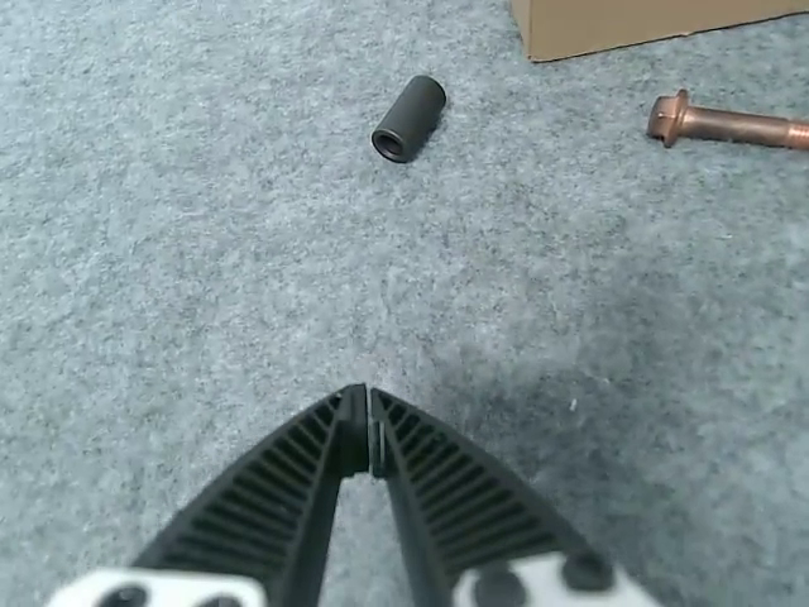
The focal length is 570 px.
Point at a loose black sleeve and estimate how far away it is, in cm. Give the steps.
Position in the image: (407, 120)
Endpoints: (385, 157), (438, 83)
Size in the image = sqrt((438 - 385)**2 + (157 - 83)**2) = 91 px
True size ~ 3.0 cm
Depth = focal length * true size / size in the image = 570 * 3.0 / 91 = 18.8 cm
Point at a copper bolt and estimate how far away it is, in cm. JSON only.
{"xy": [727, 124], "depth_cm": 17.1}
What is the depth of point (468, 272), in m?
0.17
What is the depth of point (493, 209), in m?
0.17
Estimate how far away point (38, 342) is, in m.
0.18
